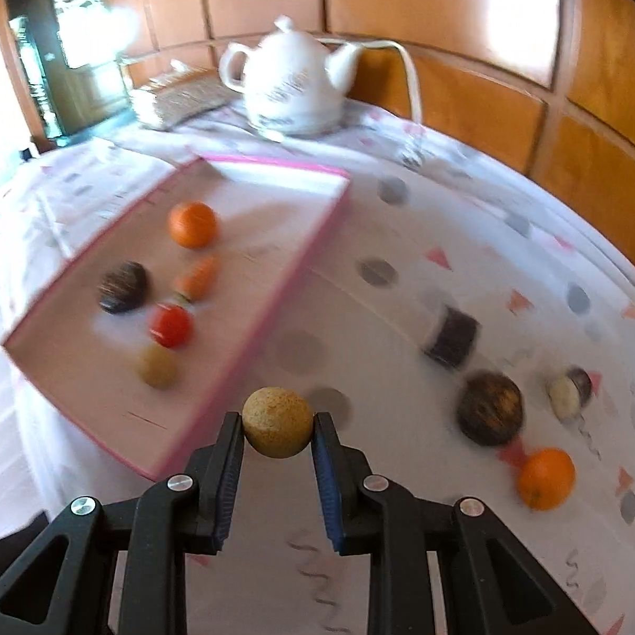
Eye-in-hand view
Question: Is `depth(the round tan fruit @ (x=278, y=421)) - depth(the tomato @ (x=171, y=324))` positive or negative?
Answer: negative

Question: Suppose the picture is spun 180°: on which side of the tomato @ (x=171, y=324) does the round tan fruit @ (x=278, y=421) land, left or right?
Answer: left

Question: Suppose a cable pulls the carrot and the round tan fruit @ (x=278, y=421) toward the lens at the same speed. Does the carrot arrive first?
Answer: no

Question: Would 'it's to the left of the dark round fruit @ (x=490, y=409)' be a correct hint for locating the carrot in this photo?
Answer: yes

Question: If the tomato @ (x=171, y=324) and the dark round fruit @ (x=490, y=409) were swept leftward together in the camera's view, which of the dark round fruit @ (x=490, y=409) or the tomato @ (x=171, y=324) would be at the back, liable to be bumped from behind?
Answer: the dark round fruit

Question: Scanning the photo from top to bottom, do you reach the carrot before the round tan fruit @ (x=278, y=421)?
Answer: yes

